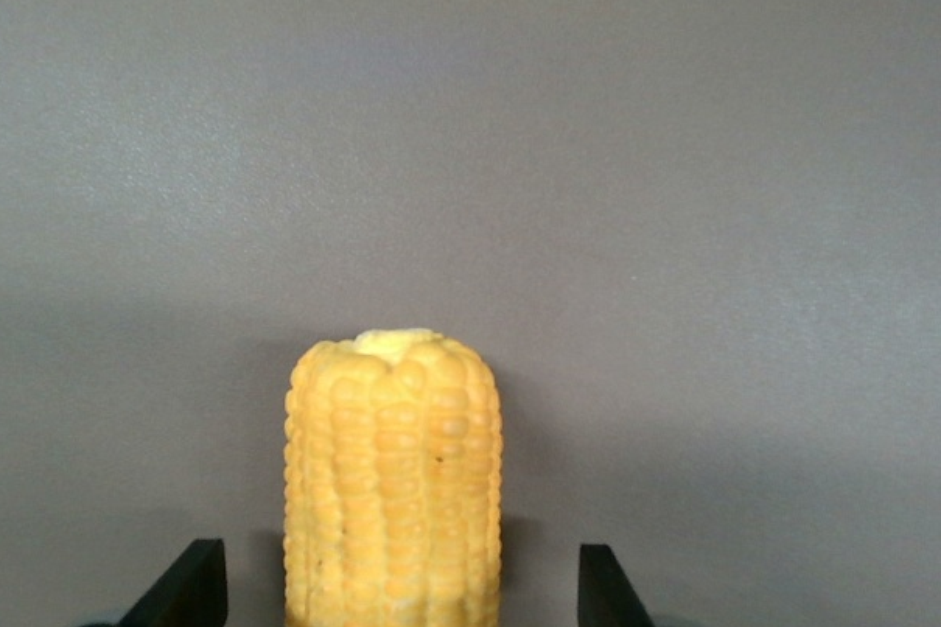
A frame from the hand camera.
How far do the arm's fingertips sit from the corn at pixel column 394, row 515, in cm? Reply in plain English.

The distance separating the corn at pixel column 394, row 515 from the fingertips is 4.8 centimetres.

